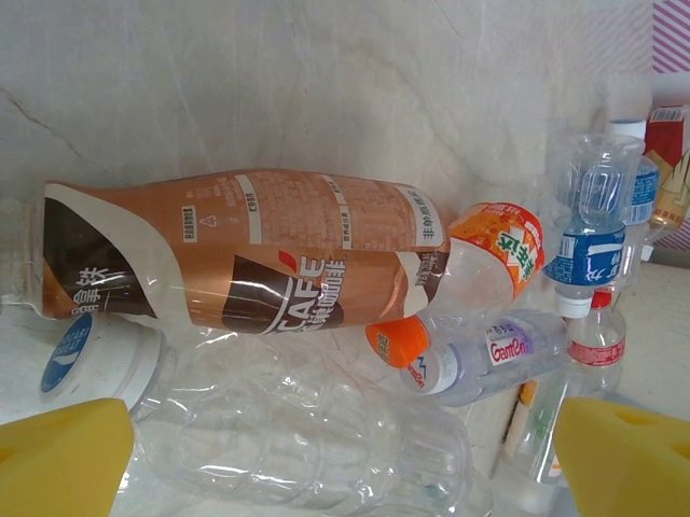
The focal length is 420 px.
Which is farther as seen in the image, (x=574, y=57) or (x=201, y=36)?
(x=574, y=57)

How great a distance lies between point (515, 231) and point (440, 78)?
9.5 centimetres

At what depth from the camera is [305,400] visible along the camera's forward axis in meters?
0.227

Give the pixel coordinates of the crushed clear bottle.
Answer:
[314,442]

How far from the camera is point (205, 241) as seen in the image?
11.8 centimetres

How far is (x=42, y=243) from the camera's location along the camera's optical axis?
0.101 metres

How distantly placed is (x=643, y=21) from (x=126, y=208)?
53.2 centimetres

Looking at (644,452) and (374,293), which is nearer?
(644,452)

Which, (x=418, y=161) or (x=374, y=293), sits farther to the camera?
(x=418, y=161)

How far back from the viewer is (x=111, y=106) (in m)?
0.133

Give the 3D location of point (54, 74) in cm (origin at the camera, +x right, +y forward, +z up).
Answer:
(-8.2, 12.1, 5.4)

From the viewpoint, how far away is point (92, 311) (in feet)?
0.380

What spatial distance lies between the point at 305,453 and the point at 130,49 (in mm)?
211

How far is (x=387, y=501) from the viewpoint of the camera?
31.3 centimetres

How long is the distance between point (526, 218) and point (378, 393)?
140 mm

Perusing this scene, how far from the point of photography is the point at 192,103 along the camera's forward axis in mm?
149

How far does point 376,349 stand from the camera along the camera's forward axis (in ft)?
0.745

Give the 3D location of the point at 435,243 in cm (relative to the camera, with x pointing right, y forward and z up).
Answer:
(3.7, 16.1, 0.6)
